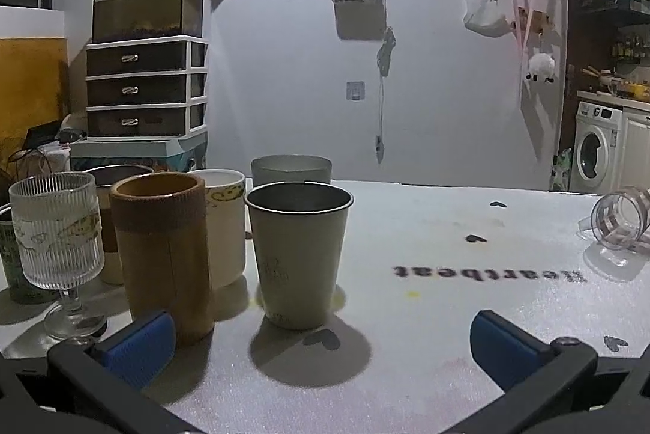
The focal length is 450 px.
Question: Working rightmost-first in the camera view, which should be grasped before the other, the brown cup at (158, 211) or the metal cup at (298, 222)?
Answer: the metal cup

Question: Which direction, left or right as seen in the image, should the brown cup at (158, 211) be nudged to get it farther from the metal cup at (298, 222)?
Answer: left

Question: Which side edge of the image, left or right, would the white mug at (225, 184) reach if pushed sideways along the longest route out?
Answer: right

